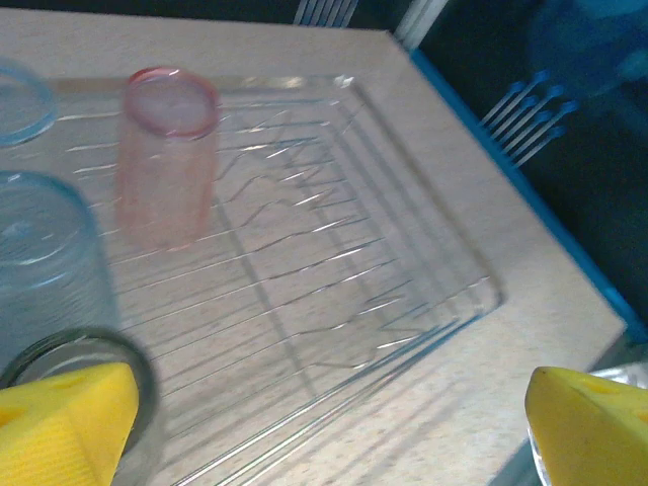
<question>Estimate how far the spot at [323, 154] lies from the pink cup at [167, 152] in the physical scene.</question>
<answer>30.4 cm</answer>
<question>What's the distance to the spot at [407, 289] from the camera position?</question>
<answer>47.4 cm</answer>
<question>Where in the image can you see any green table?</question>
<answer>This photo doesn't show any green table.</answer>
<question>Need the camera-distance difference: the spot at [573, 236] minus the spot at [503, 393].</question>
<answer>24.9 cm</answer>
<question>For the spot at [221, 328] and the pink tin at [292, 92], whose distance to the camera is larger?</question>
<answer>This photo doesn't show any pink tin.</answer>
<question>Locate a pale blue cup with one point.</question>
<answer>[41, 253]</answer>
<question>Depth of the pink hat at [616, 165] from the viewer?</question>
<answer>There isn't a pink hat in this view.</answer>
